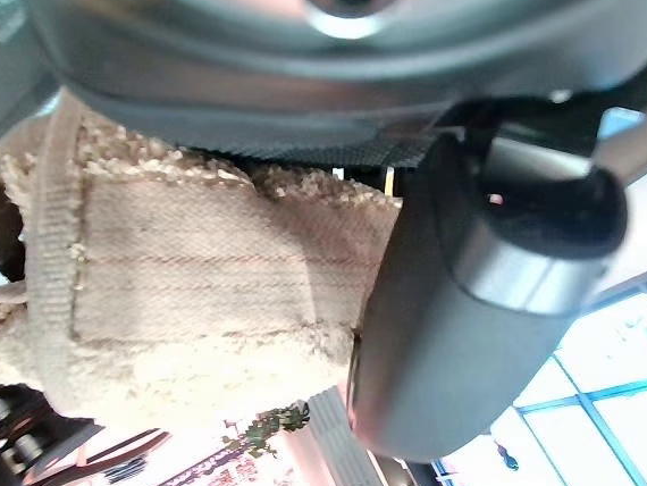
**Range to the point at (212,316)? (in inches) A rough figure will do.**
3

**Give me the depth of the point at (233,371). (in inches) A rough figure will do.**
3

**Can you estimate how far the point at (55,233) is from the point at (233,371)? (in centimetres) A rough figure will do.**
5

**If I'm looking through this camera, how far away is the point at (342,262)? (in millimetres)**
88

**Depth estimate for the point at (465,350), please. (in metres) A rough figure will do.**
0.07

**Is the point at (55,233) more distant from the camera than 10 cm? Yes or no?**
No

